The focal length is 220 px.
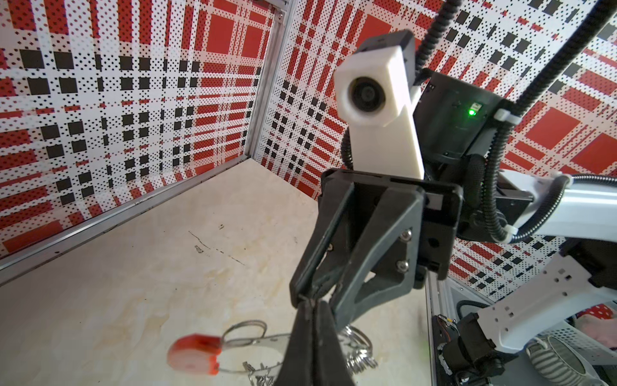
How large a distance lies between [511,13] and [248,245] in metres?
0.751

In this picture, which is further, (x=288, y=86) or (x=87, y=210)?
(x=288, y=86)

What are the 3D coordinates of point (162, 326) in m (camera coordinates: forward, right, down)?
(0.349, -0.244, 0.204)

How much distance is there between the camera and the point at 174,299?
381 millimetres

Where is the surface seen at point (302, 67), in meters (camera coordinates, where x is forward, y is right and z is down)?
(0.662, -0.034, -0.352)

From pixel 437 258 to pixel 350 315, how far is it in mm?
82

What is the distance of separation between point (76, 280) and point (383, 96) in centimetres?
51.2

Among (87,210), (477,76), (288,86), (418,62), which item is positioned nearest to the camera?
(418,62)

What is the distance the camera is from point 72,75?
0.316 m

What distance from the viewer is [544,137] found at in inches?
20.50

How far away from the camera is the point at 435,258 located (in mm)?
149

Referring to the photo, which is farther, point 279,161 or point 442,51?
point 279,161

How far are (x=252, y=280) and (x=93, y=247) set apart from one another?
0.290 m

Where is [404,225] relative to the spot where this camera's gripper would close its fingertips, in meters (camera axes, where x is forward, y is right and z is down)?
(0.026, 0.051, -0.033)

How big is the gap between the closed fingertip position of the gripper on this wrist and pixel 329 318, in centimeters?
1.6

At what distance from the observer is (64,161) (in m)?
0.366

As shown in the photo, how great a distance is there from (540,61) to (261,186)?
746 millimetres

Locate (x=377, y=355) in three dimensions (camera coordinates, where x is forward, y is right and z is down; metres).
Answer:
(0.451, 0.134, 0.321)

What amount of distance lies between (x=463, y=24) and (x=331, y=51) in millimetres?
317

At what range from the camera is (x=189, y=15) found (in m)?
0.406

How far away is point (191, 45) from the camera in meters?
0.442

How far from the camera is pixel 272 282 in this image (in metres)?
0.477

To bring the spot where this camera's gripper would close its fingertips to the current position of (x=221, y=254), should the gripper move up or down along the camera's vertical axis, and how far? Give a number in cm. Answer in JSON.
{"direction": "down", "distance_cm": 8.0}

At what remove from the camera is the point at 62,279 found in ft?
1.122

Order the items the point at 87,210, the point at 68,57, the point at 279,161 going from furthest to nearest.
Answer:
the point at 279,161 > the point at 87,210 > the point at 68,57

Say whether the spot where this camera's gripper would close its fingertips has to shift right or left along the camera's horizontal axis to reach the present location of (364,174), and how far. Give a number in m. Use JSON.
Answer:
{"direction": "right", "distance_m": 0.038}

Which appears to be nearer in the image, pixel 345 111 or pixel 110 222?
pixel 345 111
